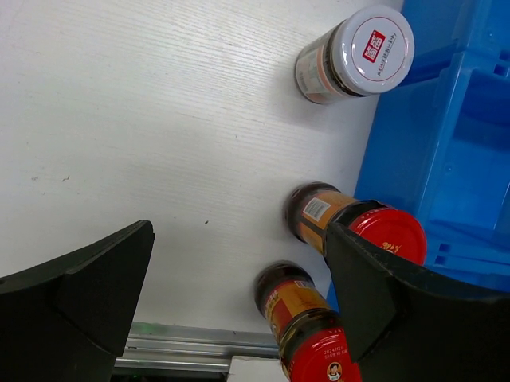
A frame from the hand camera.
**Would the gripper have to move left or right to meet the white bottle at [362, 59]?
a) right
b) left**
a

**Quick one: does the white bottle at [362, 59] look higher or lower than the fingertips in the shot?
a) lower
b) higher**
b

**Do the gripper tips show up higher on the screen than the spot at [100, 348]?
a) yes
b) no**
a

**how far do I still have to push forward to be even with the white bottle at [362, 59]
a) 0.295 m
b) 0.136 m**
b

